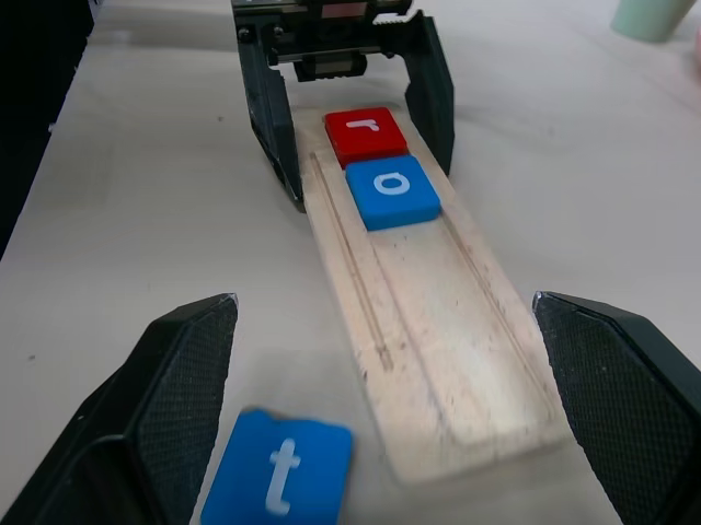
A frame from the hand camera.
So how far is the spot at (619, 377) from the wooden tray at (460, 362)?
=> 2.4 inches
Any idea how far the spot at (23, 263) is from the spot at (33, 443)?
=> 2.7 inches
If I'm looking through this camera, how far away is the wooden tray at (460, 362)?
=> 5.2 inches
